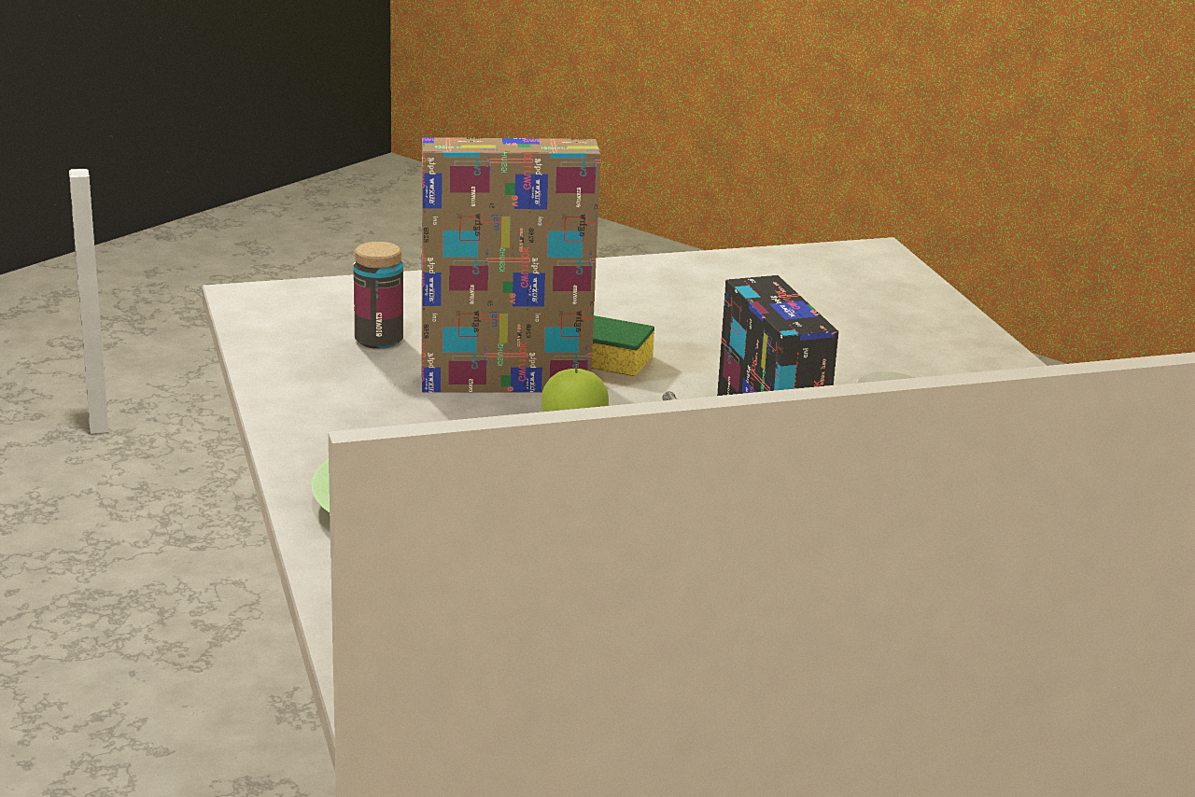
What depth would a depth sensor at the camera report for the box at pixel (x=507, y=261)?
~2.22 meters
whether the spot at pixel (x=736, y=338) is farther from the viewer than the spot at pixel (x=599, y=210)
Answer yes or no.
No
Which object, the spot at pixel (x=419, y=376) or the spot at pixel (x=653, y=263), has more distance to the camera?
The spot at pixel (x=653, y=263)
